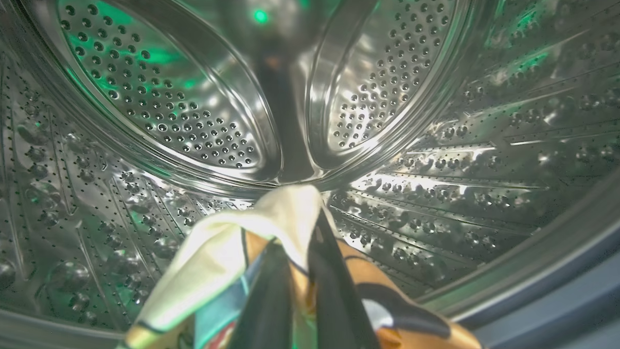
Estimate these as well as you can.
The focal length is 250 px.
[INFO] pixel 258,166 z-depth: 30cm
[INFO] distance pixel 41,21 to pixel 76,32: 2cm
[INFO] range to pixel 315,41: 25cm
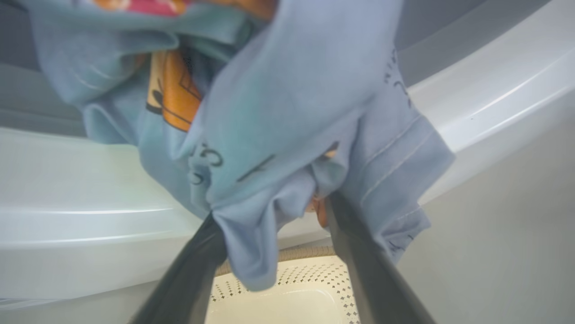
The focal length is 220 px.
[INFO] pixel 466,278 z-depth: 38cm
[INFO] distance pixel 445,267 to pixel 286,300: 29cm
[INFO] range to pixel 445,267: 38cm
